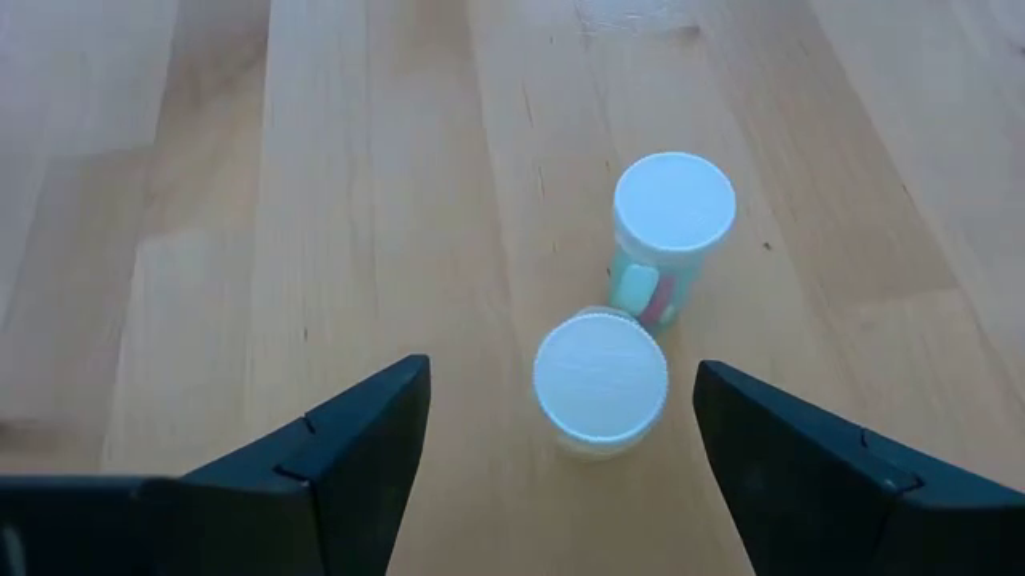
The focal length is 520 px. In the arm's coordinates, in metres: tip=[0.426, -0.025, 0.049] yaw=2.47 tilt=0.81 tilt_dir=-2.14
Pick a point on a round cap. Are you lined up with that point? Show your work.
Round cap: pixel (599, 362)
Going straight down, the gripper lands at: (565, 383)
Offset right in the picture ≈ 0.007 m
Offset up in the picture ≈ 0.003 m
Picture right, in the arm's axes = (cos(yaw), sin(yaw)) = (cos(2.47), sin(2.47)) = (-0.783, 0.622)
Picture up, in the arm's axes = (-sin(yaw), cos(yaw)) = (-0.622, -0.783)
Move = offset right · picture right + offset up · picture up = 0.007 · (-0.783, 0.622) + 0.003 · (-0.622, -0.783) = (-0.007, 0.002) m
Target = tip + move = (0.426, -0.025) + (-0.007, 0.002) = (0.419, -0.023) m
Distance to move = √((-0.007)² + 0.002²) = 0.007 m
Lined up (within 0.02 m)? 0.007 < 0.02, so yes
